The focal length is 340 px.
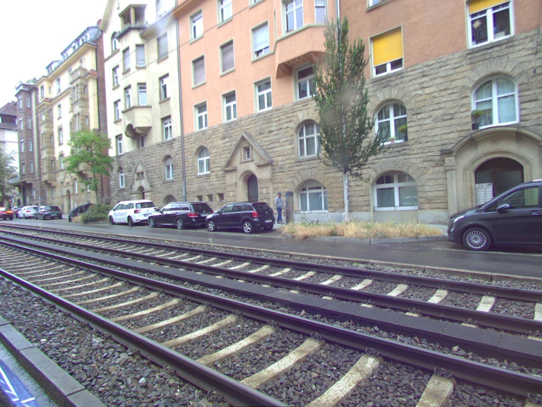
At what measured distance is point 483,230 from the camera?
9.38 m

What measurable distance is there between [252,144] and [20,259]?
13394mm

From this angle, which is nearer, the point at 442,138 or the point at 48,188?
the point at 442,138

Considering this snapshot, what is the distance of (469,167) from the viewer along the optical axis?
13679 mm

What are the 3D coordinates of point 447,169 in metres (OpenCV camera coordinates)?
(7.26, -1.37, 13.94)

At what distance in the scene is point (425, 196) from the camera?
48.4 feet

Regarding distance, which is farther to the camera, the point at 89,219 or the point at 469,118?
the point at 89,219

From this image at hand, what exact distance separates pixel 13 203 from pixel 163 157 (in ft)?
187

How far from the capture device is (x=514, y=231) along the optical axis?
888 centimetres

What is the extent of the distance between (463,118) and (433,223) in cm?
434

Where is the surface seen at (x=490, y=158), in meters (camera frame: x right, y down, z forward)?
(8.62, -1.73, 13.34)

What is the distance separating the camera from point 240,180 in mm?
22225

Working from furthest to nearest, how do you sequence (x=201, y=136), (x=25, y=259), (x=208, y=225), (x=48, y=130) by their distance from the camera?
1. (x=48, y=130)
2. (x=201, y=136)
3. (x=208, y=225)
4. (x=25, y=259)

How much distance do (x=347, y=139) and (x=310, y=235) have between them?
393 cm

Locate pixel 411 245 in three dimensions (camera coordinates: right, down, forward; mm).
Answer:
(4505, 1309, 10919)

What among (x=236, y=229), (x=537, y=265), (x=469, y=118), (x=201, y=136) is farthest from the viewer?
(x=201, y=136)

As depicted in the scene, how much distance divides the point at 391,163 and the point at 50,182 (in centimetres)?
4530

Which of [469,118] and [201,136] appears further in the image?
[201,136]

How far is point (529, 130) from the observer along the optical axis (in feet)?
39.7

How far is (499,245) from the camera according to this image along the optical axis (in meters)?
9.23

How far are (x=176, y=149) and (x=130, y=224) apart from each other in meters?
7.33

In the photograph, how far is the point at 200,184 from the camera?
81.7 ft

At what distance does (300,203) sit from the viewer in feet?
64.7
